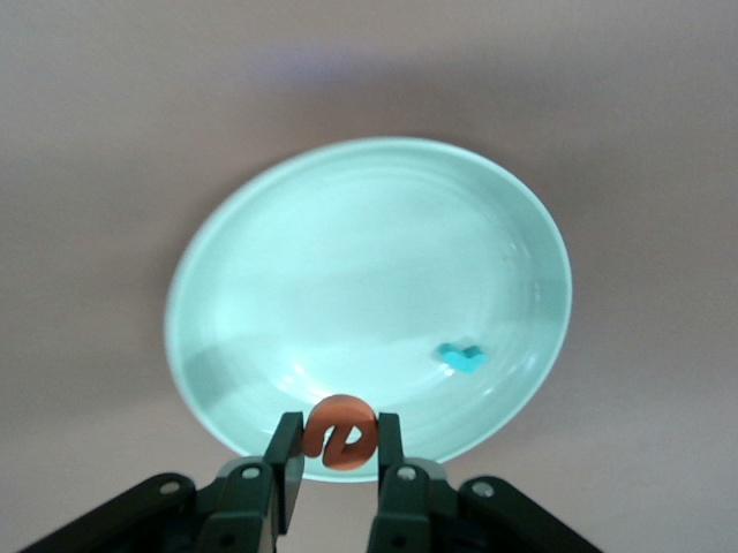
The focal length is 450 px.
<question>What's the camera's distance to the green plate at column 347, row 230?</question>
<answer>21.4 cm</answer>
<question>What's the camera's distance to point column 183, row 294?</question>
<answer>19.3 cm</answer>
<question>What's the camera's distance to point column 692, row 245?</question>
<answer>25.7 cm</answer>
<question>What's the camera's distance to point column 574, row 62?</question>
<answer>19.9 cm</answer>
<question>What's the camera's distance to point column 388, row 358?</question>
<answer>25.5 cm</answer>
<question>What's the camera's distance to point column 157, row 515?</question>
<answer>10.0 cm</answer>
